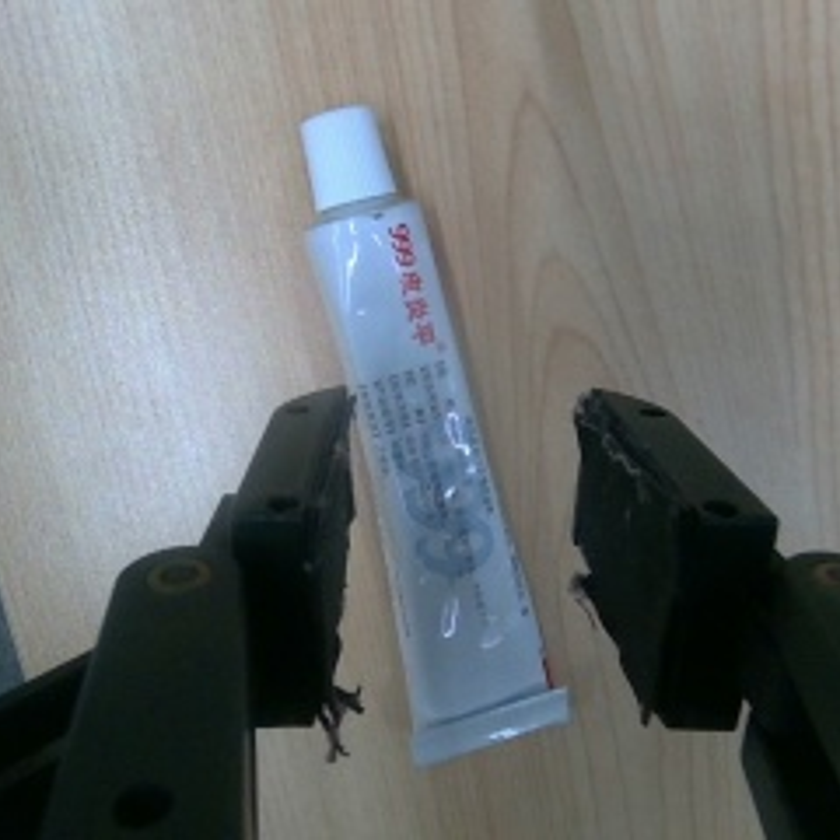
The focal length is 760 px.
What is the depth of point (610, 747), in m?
0.168
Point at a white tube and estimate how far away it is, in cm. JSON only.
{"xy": [481, 691], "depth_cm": 15.5}
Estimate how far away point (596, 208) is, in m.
0.151
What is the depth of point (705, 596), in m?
0.075
